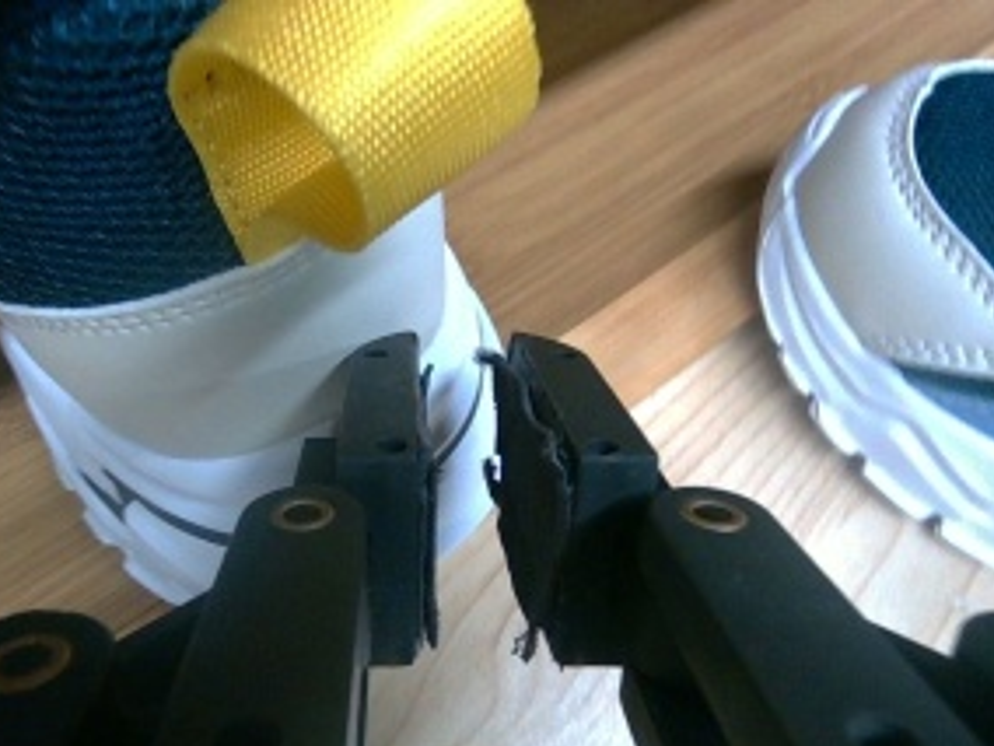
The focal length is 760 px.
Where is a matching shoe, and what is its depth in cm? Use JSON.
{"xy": [957, 222], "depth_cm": 12.8}
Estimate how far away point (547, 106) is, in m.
0.194
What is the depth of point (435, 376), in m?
0.112
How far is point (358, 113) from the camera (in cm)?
6.7
